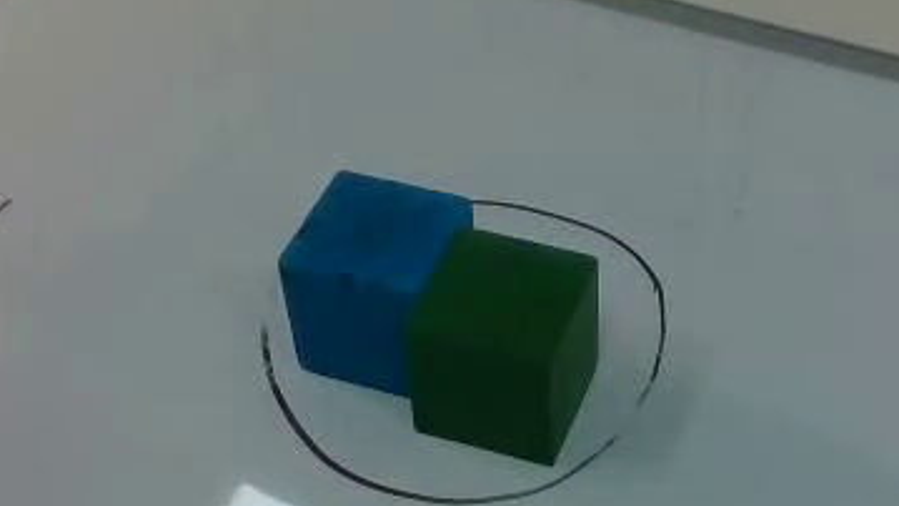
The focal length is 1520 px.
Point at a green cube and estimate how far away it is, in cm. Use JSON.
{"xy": [504, 314], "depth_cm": 47.2}
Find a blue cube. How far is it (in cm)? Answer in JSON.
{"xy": [359, 259], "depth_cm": 48.8}
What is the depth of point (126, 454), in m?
0.511
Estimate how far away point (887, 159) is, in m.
0.594
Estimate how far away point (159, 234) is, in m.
0.585
